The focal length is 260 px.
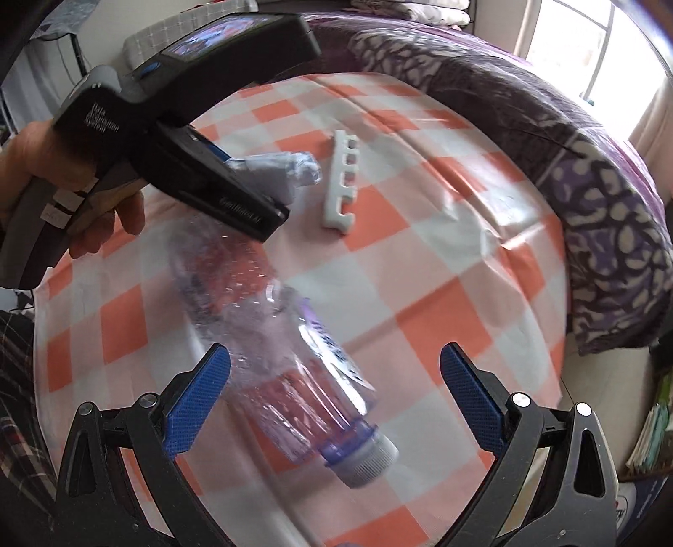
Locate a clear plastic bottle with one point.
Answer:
(286, 358)

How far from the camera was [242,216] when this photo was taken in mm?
120

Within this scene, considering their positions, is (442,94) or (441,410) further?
(442,94)

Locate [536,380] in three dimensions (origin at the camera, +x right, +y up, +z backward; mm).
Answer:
(151, -80, -141)

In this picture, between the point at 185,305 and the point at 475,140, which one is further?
the point at 475,140

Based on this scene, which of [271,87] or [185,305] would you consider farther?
[271,87]

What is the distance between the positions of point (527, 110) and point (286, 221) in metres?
0.38

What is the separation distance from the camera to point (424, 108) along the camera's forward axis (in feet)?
1.03

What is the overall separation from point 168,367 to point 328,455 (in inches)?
4.73

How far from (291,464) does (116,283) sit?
20.4 cm

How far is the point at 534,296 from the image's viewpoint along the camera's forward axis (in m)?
0.18

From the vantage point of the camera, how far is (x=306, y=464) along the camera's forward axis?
118 mm

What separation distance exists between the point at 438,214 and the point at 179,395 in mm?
214

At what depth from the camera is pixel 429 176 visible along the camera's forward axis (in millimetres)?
224

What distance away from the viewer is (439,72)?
1.086 ft

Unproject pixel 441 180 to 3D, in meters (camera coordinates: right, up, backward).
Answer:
(0.101, 0.090, -0.223)

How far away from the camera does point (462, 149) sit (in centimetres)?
26.0

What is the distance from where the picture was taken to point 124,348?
142 millimetres
